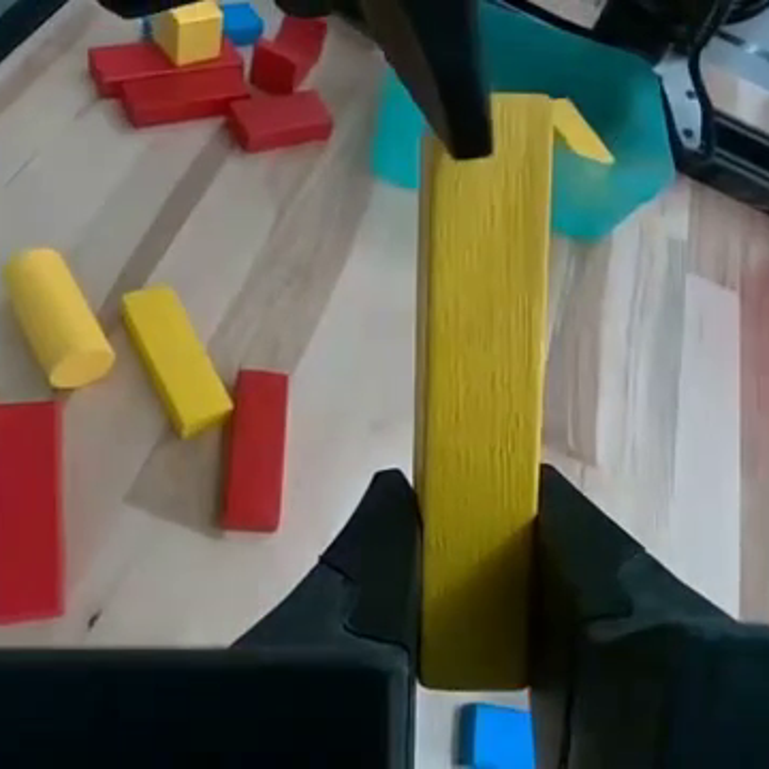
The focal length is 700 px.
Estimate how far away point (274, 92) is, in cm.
44.4
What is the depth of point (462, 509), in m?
0.085
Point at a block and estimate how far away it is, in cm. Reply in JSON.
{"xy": [483, 385], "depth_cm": 8.4}
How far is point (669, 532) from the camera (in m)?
0.372
